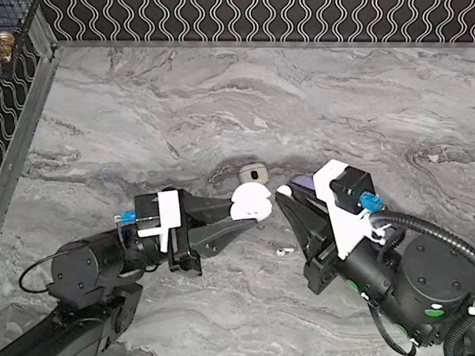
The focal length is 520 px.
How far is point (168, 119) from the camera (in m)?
1.10
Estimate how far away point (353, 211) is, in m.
0.46
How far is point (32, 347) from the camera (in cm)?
52.6
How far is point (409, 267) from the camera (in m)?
0.42
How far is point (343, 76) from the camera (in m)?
1.18
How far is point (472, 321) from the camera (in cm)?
43.9
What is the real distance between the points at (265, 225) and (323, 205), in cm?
16.4
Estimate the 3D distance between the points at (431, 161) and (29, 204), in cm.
77.3
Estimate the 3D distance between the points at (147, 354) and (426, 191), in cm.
56.8
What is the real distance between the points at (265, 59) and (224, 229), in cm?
64.7
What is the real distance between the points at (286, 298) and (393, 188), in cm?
29.3
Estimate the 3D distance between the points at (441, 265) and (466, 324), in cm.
7.6
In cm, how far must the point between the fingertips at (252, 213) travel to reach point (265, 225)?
2.1
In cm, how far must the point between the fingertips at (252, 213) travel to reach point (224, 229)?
3.9
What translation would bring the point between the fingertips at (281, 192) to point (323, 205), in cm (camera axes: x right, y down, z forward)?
3.7, -0.5, -9.8
